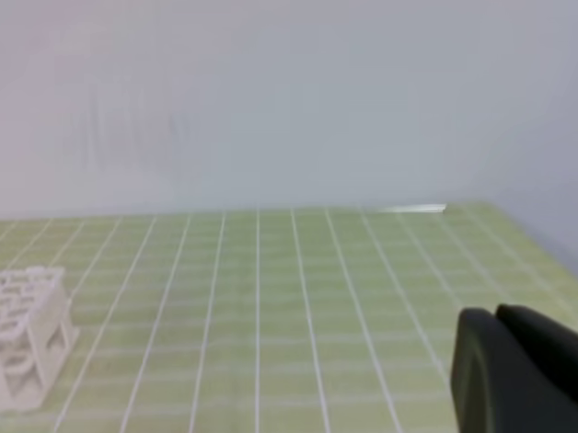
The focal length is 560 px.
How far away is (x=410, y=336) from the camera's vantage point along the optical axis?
0.48m

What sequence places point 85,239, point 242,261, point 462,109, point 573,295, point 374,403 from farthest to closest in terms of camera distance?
1. point 462,109
2. point 85,239
3. point 242,261
4. point 573,295
5. point 374,403

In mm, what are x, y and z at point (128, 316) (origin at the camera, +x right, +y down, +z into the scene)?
(-150, 94, 521)

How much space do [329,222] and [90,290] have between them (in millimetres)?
314

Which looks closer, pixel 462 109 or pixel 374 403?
pixel 374 403

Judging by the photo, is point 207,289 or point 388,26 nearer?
point 207,289

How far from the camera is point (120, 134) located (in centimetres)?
75.6

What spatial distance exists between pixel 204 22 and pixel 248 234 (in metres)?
0.26

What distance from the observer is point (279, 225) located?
72.7cm

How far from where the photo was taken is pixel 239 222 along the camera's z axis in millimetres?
741

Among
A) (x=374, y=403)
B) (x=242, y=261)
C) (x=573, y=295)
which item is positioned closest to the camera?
(x=374, y=403)

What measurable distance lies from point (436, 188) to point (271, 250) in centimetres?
27.9

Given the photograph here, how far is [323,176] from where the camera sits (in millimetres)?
782

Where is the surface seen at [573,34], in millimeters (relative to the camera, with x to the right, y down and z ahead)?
(361, -231, 727)

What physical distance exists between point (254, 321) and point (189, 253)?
0.582 ft

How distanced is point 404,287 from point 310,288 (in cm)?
9.4

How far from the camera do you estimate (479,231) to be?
699 mm

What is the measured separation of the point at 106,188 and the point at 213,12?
0.28 metres

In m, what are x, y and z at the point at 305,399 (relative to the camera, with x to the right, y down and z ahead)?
(0.012, 0.134, 0.407)

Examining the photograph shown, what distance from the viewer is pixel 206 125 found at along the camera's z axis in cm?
74.6

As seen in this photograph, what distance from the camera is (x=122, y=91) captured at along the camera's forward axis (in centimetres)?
72.7

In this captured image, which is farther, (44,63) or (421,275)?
(44,63)

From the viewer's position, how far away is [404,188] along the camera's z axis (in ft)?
2.60
